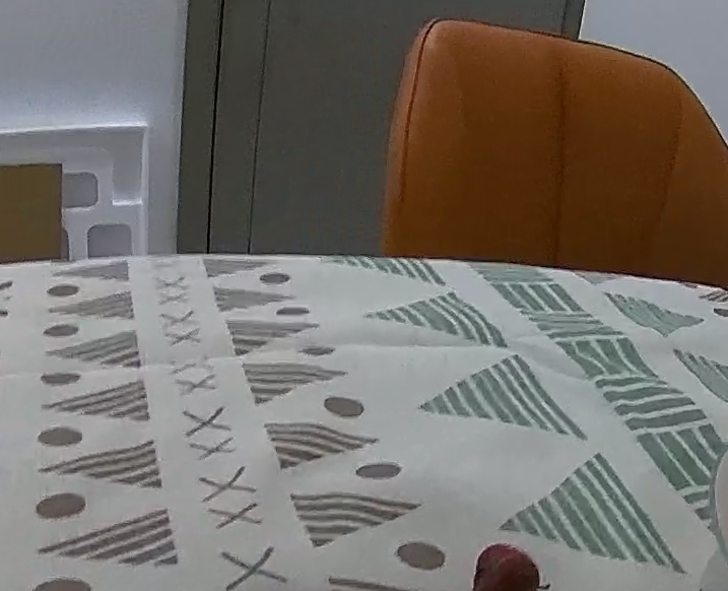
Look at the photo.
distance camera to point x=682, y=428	370 mm
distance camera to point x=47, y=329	376 mm
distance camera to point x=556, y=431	348 mm
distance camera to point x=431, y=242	690 mm
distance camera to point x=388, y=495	289 mm
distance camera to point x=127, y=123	1580 mm
